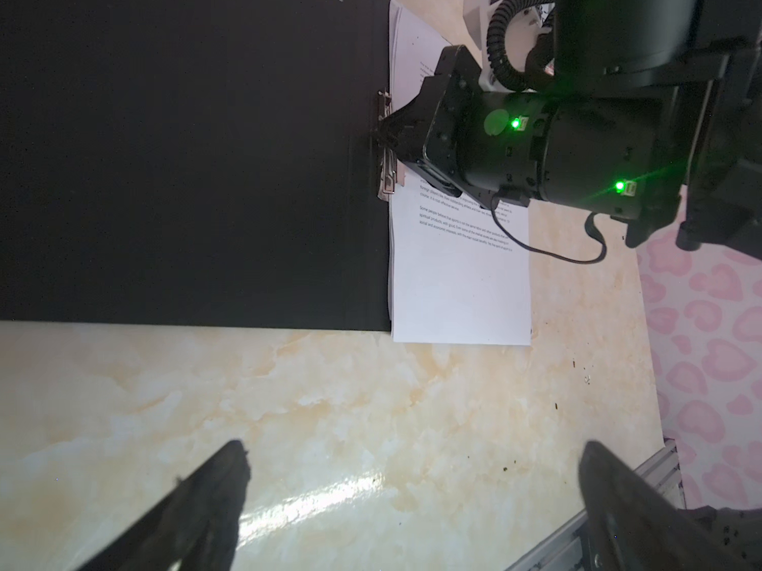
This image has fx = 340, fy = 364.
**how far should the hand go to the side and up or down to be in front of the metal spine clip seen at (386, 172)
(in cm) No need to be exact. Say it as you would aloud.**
Two centimetres to the left, two centimetres up

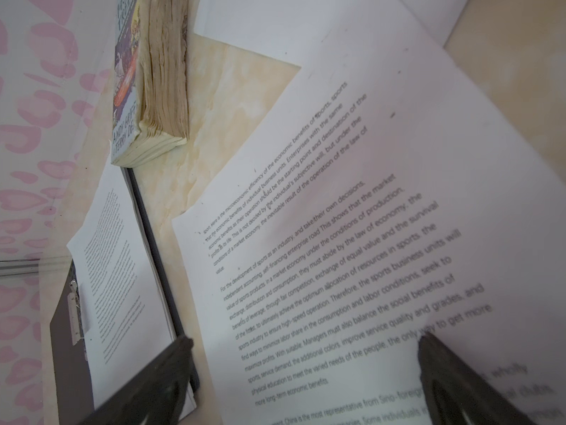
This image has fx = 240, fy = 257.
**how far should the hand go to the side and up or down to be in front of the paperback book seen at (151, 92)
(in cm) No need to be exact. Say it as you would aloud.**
Twelve centimetres to the left, eight centimetres up

